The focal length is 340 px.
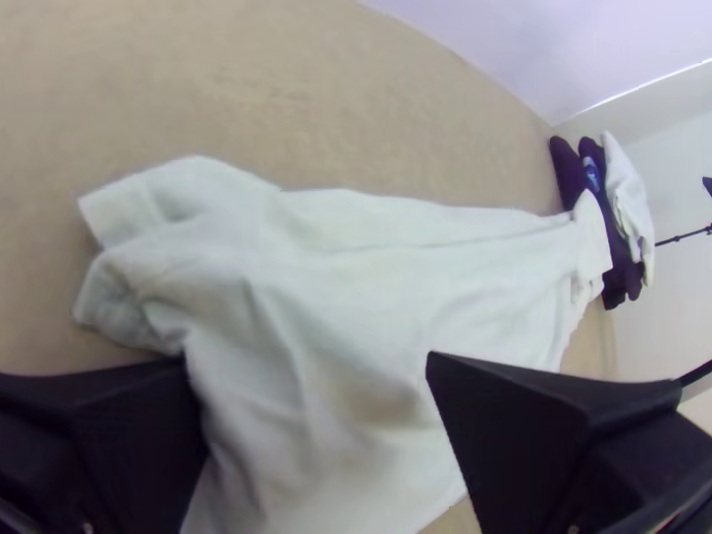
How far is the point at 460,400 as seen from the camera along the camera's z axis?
0.290ft

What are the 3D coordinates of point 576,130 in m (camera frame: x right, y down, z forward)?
(0.894, -0.548, 1.084)

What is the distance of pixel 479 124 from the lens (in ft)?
0.949

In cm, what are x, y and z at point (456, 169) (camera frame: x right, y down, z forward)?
(7.2, -6.9, 23.0)

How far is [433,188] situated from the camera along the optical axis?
201 mm

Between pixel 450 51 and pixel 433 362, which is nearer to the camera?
pixel 433 362

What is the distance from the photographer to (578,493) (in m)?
0.041

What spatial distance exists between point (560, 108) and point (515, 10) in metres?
0.584

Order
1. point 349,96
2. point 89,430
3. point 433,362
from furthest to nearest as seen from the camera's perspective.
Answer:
point 349,96
point 433,362
point 89,430

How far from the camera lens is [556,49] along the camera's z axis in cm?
55.6

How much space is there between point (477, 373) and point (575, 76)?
3.265ft

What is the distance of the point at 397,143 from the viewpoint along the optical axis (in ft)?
0.618

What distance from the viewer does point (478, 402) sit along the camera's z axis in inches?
3.13

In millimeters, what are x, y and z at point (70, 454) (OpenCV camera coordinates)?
(-43, 29, 32)

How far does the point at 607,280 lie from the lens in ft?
1.955

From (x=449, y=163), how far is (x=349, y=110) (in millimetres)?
88

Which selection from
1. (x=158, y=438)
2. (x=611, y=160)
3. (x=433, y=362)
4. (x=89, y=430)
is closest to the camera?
(x=89, y=430)

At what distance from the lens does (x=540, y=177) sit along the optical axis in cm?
40.3

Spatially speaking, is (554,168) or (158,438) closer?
(158,438)

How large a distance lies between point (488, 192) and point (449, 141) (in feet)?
0.179

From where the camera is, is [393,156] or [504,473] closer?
[504,473]

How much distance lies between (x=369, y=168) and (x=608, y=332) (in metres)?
0.831
